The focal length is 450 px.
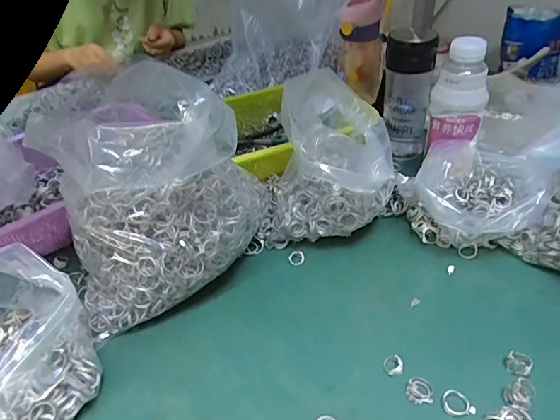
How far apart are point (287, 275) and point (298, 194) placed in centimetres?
9.5

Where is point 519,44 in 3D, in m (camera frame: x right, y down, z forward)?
(1.126, -0.780, 2.110)

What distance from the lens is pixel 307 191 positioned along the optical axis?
1.721ft

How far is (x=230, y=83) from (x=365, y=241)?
1.571 feet

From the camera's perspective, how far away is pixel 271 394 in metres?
0.407

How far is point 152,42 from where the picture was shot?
98.1 centimetres

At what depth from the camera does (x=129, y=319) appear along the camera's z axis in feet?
1.494

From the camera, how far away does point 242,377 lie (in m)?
0.421

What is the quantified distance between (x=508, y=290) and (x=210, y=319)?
1.057 ft

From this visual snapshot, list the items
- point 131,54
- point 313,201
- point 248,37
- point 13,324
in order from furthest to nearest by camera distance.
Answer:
point 131,54
point 248,37
point 313,201
point 13,324

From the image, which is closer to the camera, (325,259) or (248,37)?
(325,259)

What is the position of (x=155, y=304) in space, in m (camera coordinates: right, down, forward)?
(-0.126, 0.096, 0.454)

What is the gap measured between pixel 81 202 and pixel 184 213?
9.2 cm

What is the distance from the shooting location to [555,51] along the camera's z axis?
6.846 feet

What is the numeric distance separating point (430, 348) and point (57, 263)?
441 millimetres

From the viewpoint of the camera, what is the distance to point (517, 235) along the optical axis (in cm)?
51.5

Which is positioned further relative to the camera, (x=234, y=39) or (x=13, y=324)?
(x=234, y=39)

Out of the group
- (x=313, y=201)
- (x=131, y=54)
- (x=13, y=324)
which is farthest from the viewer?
(x=131, y=54)

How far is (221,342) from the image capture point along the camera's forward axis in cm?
45.7

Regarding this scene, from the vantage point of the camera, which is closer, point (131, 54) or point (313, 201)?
point (313, 201)

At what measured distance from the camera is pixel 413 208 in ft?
1.879

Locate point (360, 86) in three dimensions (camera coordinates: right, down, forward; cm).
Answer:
(15.0, -23.0, 83.7)

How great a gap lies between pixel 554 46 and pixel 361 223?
6.890ft
